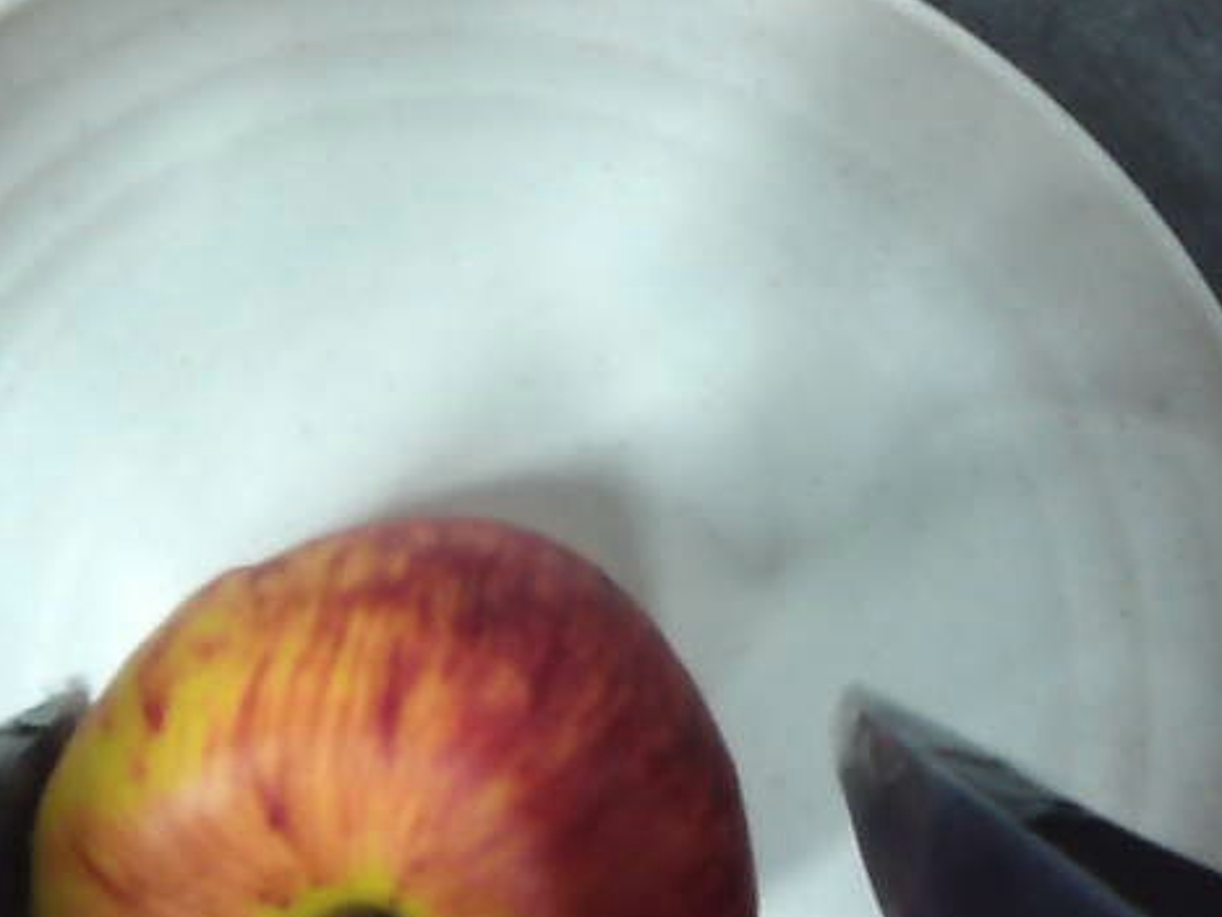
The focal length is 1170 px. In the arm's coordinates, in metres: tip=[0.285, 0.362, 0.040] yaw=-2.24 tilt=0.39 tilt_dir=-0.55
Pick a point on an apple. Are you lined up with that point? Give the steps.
Apple: pixel (398, 813)
Spot straight below the gripper: (471, 720)
Offset right in the picture ≈ -0.005 m
Offset up in the picture ≈ 0.000 m
Picture right, in the arm's axes = (cos(yaw), sin(yaw)) = (cos(-2.24), sin(-2.24)) = (-0.620, -0.784)
Picture up, in the arm's axes = (-sin(yaw), cos(yaw)) = (0.784, -0.620)
Move = offset right * picture right + offset up * picture up = -0.005 * (-0.620, -0.784) + 0.000 * (0.784, -0.620) = (0.003, 0.004) m
Target = tip + move = (0.285, 0.362) + (0.003, 0.004) = (0.288, 0.366) m
Length of the move = sqrt(0.003^2 + 0.004^2) = 0.005 m
Lined up (within 0.02 m)? 0.005 < 0.02, so yes
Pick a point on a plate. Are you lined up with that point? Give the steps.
Plate: pixel (398, 186)
Spot straight below the gripper: (471, 720)
Offset right in the picture ≈ -0.011 m
Offset up in the picture ≈ 0.065 m
Picture right, in the arm's axes = (cos(yaw), sin(yaw)) = (cos(-2.24), sin(-2.24)) = (-0.620, -0.784)
Picture up, in the arm's axes = (-sin(yaw), cos(yaw)) = (0.784, -0.620)
Move = offset right * picture right + offset up * picture up = -0.011 * (-0.620, -0.784) + 0.065 * (0.784, -0.620) = (0.058, -0.032) m
Target = tip + move = (0.285, 0.362) + (0.058, -0.032) = (0.343, 0.330) m
Length of the move = sqrt(0.058^2 + (-0.032)^2) = 0.066 m
Lined up (within 0.02 m)? 0.066 >= 0.02, so no
